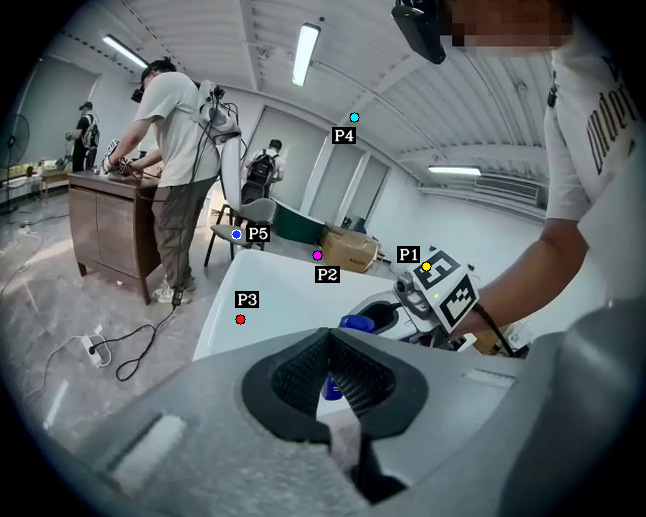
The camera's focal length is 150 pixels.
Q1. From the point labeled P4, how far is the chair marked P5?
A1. about 3.36 m

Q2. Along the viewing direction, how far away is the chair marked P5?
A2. about 1.22 m

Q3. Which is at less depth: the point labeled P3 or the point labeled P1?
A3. the point labeled P1

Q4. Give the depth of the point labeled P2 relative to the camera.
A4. about 2.92 m

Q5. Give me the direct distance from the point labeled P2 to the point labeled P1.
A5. about 2.75 m

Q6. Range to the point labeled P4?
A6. about 2.53 m

